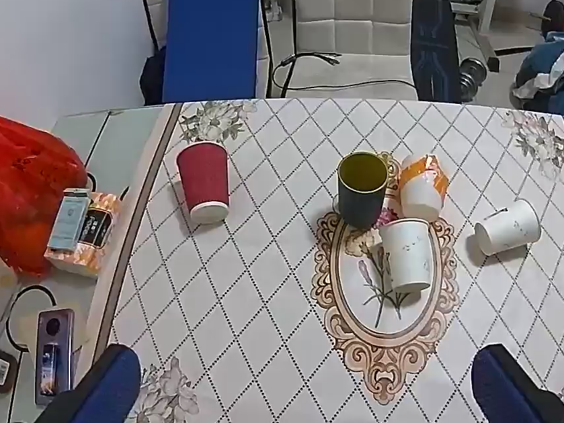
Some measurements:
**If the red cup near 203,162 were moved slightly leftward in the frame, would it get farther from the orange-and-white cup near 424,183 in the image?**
Yes.

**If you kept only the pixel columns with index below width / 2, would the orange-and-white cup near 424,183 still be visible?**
No.

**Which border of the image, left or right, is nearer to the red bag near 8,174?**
Left.

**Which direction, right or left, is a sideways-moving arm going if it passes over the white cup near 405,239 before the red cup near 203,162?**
Left.

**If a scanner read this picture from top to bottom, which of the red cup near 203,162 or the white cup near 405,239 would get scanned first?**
The red cup.

